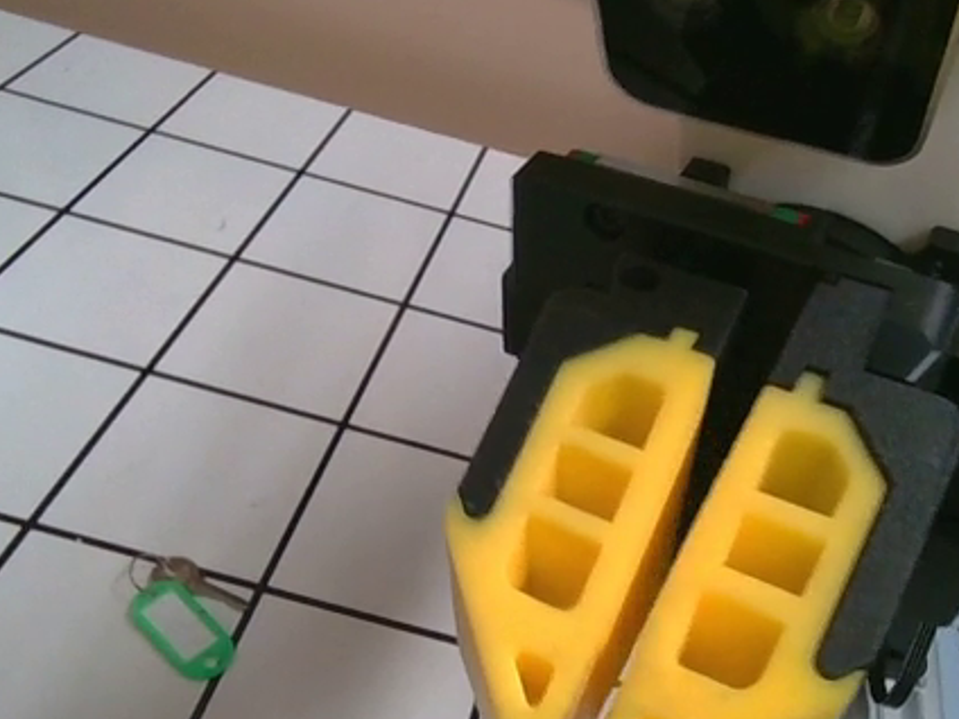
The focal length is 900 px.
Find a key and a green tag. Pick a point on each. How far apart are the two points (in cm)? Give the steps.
Key: at (177, 568), depth ≈ 36.8 cm
Green tag: at (197, 647), depth ≈ 34.7 cm
Difference in the image plane ≈ 3.3 cm
Depth difference = 36.8 - 34.7 = 2.1 cm
Distance = √(difference in the image plane² + depth difference²) = √(3.3² + 2.1²) = 3.9 cm
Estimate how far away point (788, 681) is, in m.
0.104
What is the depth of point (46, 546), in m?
0.364
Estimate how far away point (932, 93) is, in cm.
10.4
